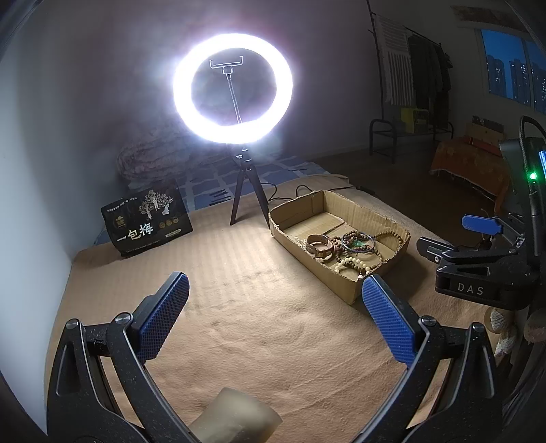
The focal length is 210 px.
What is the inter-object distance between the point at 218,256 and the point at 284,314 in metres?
0.21

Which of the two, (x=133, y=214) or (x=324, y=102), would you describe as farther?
(x=324, y=102)

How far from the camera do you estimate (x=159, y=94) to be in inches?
38.61

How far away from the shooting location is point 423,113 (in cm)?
163.5

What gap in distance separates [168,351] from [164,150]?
106.6 centimetres

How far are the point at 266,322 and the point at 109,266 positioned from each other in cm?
46.9

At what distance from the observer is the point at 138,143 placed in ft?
3.09

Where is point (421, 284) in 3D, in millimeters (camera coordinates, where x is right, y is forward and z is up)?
(263, 292, -124)

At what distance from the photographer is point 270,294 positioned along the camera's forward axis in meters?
0.34

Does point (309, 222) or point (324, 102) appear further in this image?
point (324, 102)

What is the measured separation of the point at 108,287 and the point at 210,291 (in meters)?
0.29

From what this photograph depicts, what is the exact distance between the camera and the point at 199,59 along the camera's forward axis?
0.33 meters

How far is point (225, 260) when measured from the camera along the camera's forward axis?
43.5 centimetres

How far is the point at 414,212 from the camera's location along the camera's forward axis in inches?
39.78

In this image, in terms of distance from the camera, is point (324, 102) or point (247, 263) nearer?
point (247, 263)

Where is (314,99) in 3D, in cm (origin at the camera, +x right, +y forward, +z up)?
(35.4, 160.2, 99.9)

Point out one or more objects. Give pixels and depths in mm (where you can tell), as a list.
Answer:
- wide wooden bangle [319, 246]
- black snack bag [147, 218]: 483 mm
- tripod [234, 89]: 393 mm
- shallow cardboard box [345, 286]: 284 mm

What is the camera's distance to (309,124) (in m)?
1.71
